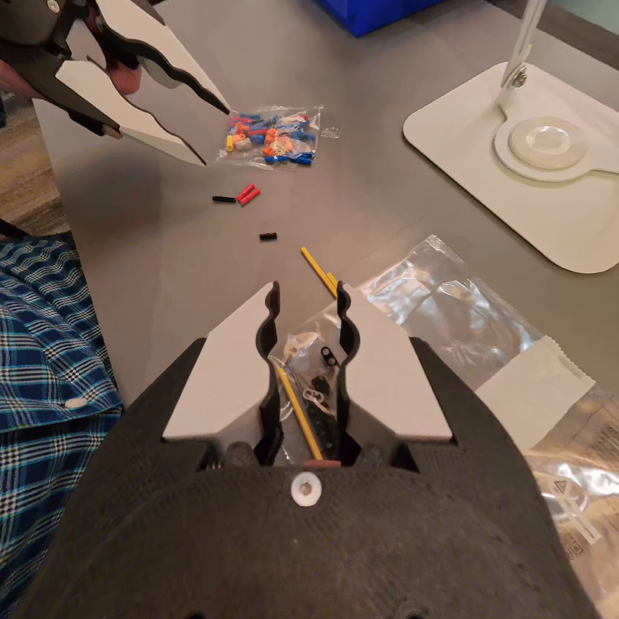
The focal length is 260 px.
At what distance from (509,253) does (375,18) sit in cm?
34.3

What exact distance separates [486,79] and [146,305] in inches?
16.65

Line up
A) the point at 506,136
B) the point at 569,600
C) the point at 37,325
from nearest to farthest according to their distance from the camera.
the point at 569,600 → the point at 37,325 → the point at 506,136

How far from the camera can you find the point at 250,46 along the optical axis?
0.354 m

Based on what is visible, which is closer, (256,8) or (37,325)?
(37,325)

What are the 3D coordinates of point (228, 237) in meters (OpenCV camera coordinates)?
(-0.079, -0.070, 0.252)

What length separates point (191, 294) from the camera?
235 mm

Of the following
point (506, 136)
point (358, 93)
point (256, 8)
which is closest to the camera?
point (506, 136)

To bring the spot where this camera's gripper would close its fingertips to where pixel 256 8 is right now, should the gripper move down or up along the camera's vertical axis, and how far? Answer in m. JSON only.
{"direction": "up", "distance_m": 0.432}

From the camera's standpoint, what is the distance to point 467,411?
0.224 feet

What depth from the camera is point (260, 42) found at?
1.165ft

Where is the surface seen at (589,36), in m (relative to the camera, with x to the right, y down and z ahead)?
(0.314, -0.306, 0.292)

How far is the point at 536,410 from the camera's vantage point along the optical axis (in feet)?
0.577

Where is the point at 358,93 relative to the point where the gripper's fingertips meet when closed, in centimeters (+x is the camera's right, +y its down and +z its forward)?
(5.7, -23.5, 14.9)

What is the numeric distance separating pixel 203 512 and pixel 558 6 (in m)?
0.580

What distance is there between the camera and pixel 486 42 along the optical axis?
0.307 metres

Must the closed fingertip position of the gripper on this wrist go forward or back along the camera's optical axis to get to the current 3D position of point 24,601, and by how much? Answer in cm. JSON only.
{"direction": "back", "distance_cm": 11.2}

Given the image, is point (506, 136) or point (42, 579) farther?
point (506, 136)

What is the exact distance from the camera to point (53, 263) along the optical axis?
266 millimetres

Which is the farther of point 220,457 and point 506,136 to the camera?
point 506,136

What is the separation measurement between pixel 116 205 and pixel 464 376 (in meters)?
0.370

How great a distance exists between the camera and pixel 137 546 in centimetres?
4.2

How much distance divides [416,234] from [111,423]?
0.285 meters

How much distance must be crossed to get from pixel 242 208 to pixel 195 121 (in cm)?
15.2

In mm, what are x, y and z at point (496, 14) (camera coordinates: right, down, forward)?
(231, -365, 322)

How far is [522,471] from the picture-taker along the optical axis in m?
0.056

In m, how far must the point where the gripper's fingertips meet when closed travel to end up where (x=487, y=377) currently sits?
0.146
